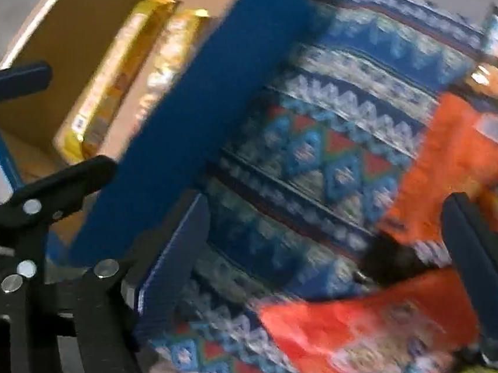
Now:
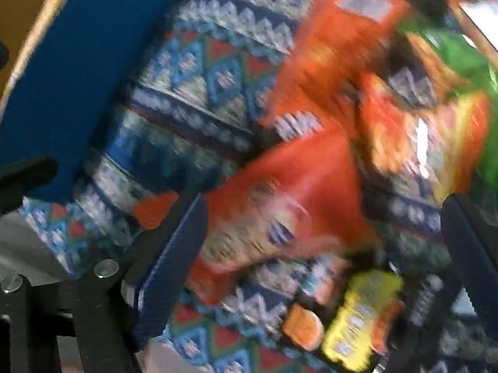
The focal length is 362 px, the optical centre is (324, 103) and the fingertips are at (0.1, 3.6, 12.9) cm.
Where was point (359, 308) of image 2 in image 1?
out of view
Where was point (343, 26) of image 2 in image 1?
[484, 155]
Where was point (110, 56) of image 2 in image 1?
[213, 127]
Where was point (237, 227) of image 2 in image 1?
[378, 342]
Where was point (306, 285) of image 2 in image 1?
out of view
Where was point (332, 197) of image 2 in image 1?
[464, 316]
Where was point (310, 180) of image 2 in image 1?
[450, 304]
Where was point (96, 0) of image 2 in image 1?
[212, 68]
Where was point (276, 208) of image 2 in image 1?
[417, 327]
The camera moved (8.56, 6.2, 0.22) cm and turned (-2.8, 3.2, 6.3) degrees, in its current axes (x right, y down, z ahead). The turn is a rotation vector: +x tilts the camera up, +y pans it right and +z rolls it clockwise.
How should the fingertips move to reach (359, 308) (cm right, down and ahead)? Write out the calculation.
Same point in image 1: out of view, so can't triangulate
Estimated depth ≈ 18.3 cm
Right of the camera ≈ 2.0 cm
Down from the camera ≈ 11.8 cm
Offset = (right, down, depth) − fingertips = (2.0, 11.8, 18.3) − (0.1, 3.6, 12.9) = (1.9, 8.2, 5.4) cm
If I closed now, would that point be between the fingertips? no
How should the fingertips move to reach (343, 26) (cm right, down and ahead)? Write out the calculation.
Same point in image 1: (484, 155)
Lens distortion: too large to triangulate
Estimated depth ≈ 22.6 cm
Right of the camera = (x − centre x) × depth / focal length = (343 − 324) × 22.6 / 362 = 1.2 cm
Down from the camera = (y − centre y) × depth / focal length = (26 − 103) × 22.6 / 362 = -4.8 cm
Offset = (right, down, depth) − fingertips = (1.2, -4.8, 22.6) − (0.1, 3.6, 12.9) = (1.1, -8.4, 9.7) cm
If I closed now, would that point be between the fingertips? no
